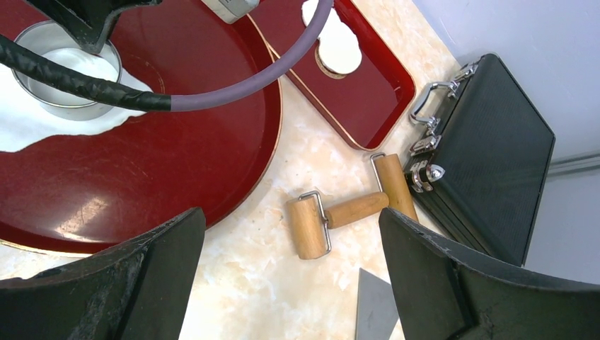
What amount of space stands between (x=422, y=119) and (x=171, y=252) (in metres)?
0.421

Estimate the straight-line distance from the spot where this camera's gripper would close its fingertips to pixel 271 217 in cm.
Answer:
17.9

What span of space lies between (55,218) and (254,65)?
241 millimetres

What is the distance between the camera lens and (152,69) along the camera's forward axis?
298mm

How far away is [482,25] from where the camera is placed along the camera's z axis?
0.505m

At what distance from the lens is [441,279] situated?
8.7 centimetres

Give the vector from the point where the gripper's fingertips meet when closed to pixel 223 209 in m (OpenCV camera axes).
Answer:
(-0.069, 0.015, 0.143)

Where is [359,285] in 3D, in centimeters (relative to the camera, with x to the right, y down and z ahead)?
(6.9, 13.2, 35.6)

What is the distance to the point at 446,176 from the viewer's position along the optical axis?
14.64 inches

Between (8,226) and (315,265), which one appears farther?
(315,265)

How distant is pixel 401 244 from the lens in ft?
0.391

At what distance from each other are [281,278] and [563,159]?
0.593 meters

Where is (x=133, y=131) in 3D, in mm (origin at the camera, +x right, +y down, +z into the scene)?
(-152, -37, 277)

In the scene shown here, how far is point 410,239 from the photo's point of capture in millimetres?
109

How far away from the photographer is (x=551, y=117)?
1.774ft

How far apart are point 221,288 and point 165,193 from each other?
0.338 feet

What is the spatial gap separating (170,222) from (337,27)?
0.387 metres

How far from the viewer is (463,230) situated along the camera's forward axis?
1.326 feet

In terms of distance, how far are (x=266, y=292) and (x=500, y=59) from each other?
0.516 m

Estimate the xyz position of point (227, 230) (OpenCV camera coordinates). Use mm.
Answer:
(-71, 57, 299)

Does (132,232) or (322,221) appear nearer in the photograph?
(132,232)

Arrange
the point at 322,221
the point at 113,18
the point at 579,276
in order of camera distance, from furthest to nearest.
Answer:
the point at 579,276 > the point at 322,221 > the point at 113,18

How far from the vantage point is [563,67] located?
1.581 ft

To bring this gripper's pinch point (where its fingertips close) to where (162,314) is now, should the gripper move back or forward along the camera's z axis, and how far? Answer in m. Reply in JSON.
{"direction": "back", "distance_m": 0.047}

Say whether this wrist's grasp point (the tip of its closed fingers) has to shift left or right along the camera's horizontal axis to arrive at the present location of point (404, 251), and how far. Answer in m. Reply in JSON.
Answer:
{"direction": "right", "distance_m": 0.043}

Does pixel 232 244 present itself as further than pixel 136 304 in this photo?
Yes

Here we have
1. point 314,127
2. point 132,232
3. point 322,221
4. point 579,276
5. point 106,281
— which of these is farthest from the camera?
point 579,276
